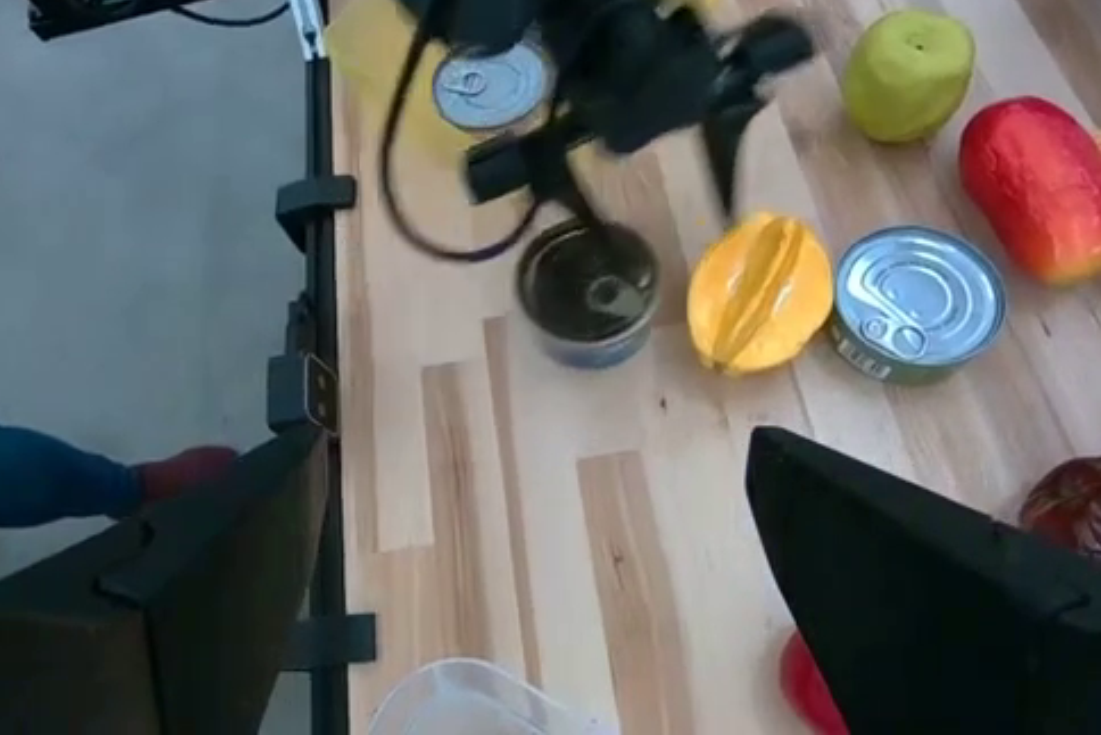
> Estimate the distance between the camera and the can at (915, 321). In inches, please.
15.5 inches.
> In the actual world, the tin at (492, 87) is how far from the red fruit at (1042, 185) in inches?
13.1 inches.
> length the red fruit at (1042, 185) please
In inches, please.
4.3 inches.
